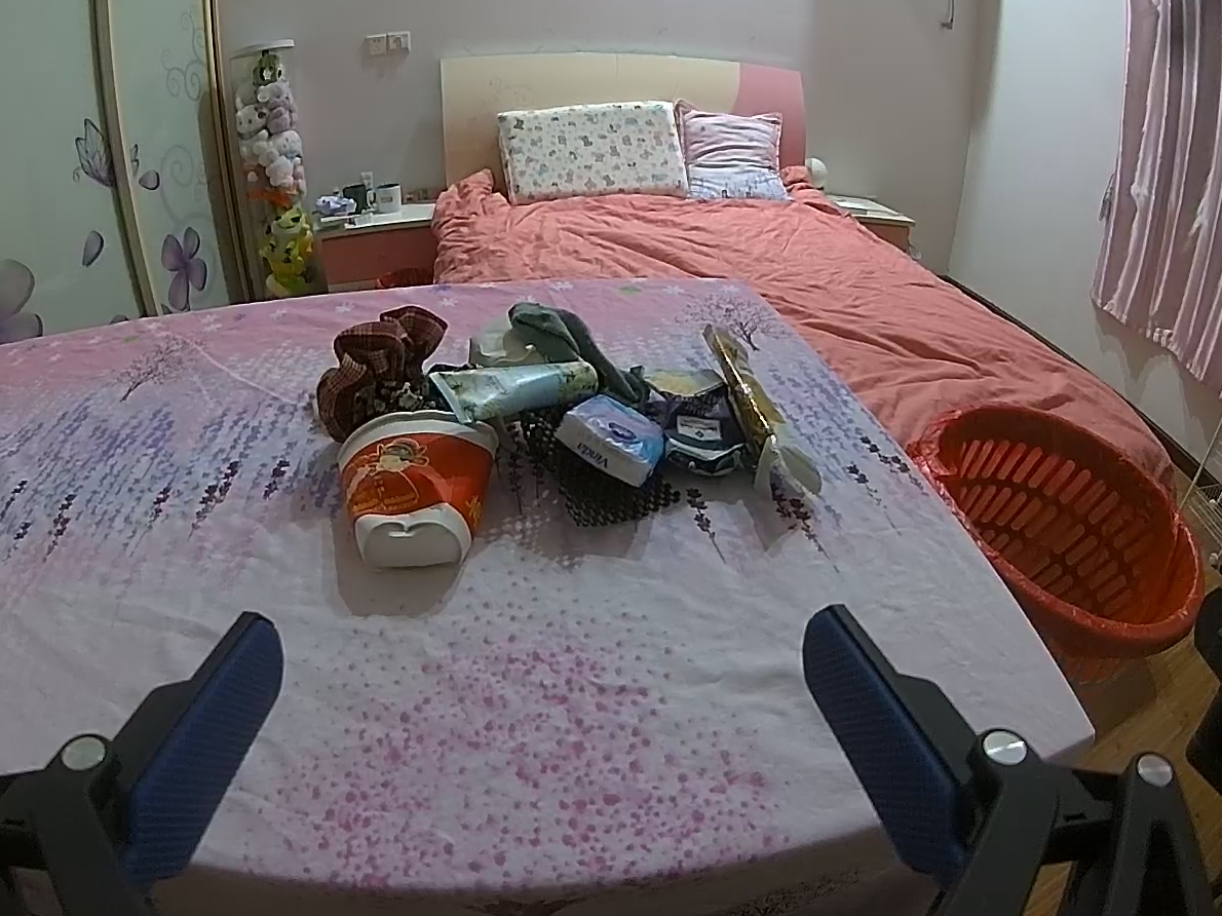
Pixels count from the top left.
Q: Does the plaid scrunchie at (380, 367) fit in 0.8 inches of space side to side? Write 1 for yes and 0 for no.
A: 0
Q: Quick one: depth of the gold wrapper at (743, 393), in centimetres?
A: 37.5 centimetres
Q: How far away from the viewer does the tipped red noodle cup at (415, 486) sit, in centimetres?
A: 31.0 centimetres
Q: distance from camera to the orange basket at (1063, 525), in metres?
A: 0.447 metres
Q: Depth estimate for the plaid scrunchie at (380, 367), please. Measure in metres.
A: 0.372 metres
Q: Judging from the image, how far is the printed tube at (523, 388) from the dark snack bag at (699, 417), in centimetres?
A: 11.3 centimetres
